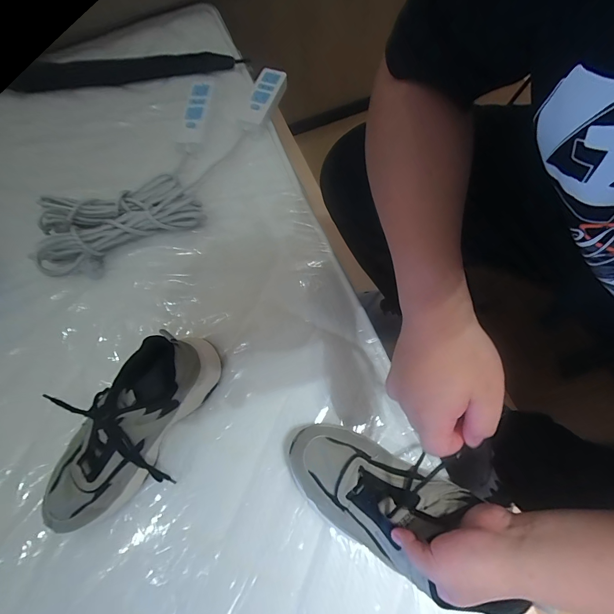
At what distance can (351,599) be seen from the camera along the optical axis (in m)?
0.39

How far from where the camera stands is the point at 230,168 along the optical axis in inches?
24.16

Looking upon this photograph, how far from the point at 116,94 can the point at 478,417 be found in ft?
2.68

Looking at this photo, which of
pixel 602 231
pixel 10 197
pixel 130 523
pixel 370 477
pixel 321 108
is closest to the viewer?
pixel 602 231

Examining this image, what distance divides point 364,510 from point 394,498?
35mm

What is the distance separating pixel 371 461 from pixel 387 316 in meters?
0.35

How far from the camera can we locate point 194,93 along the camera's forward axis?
62.9cm

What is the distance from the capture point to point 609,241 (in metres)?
0.25

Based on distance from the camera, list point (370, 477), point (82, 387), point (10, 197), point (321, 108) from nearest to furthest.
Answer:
1. point (370, 477)
2. point (82, 387)
3. point (10, 197)
4. point (321, 108)

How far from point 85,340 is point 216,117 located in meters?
0.46

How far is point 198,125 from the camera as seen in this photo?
62.6 cm

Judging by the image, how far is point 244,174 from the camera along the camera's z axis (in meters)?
0.61

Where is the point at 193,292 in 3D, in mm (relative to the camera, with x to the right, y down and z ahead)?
(-182, -23, 535)

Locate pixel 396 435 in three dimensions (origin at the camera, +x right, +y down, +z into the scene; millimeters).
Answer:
(122, 175, 452)

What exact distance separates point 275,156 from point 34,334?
50.5cm

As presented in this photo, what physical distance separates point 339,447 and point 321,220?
0.60m

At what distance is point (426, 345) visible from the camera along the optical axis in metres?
0.25

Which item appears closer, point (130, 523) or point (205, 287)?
point (130, 523)

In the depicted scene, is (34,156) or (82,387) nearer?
(82,387)

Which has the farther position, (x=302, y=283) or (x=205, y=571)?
(x=302, y=283)

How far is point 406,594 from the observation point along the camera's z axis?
1.264 feet

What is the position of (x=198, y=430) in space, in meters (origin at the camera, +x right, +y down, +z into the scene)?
(-0.149, 0.169, 0.453)

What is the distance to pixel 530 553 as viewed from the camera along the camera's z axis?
0.849 ft
